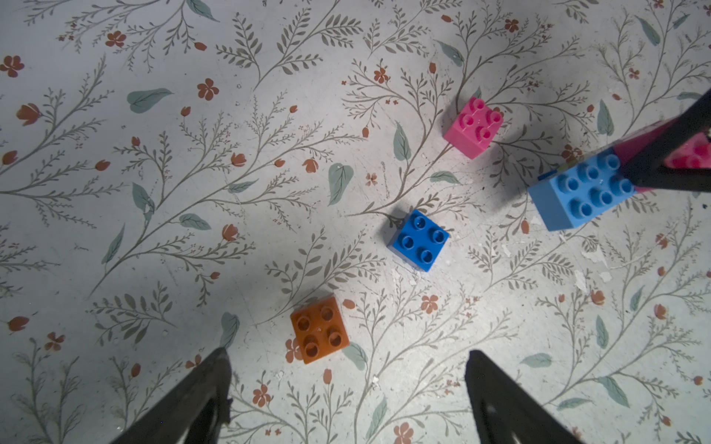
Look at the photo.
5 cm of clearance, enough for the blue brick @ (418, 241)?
Yes
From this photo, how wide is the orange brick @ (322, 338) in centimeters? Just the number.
3.1
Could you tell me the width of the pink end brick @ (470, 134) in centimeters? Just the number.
3.0
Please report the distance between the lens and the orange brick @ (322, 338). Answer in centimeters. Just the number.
16.3
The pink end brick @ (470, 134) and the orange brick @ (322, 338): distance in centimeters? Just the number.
17.8
